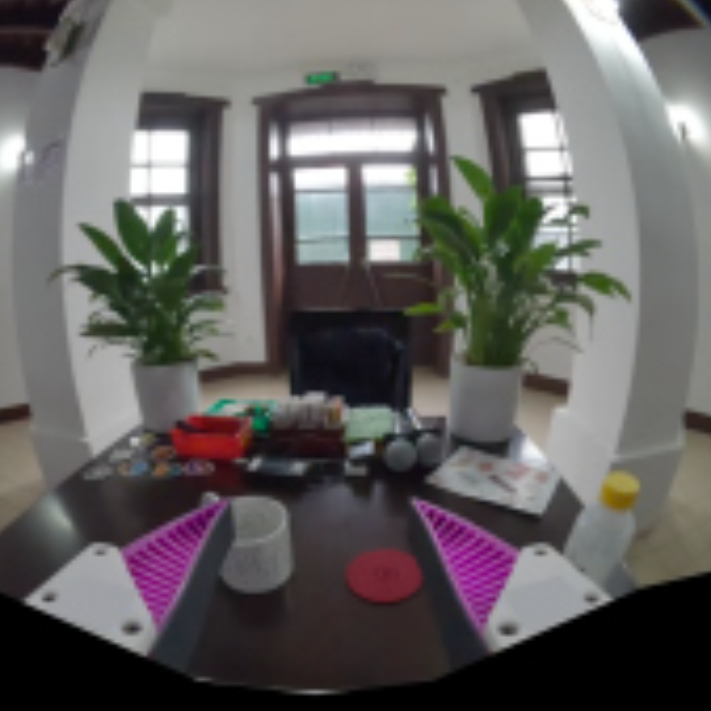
Prompt: What's the spatial distance between the point at (258, 65) and the point at (254, 271) (m)?
Response: 2.21

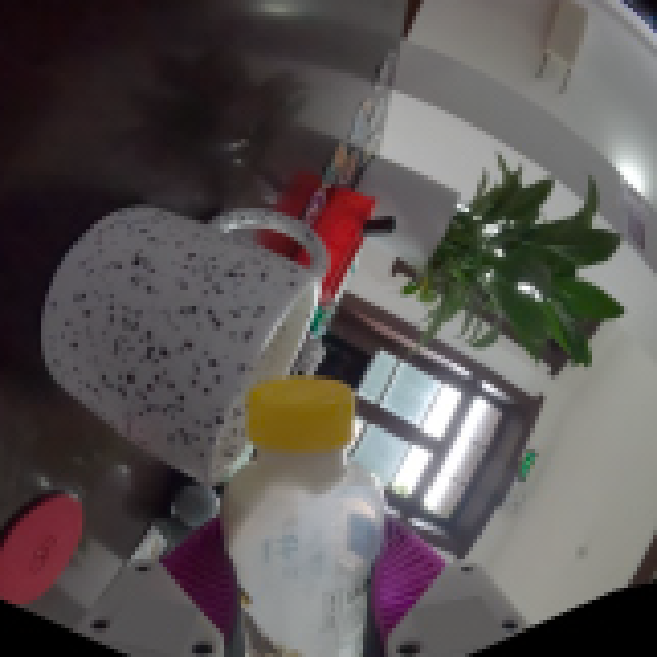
Prompt: What's the spatial distance between the point at (455, 352) and the point at (373, 308) (m)?
Response: 0.94

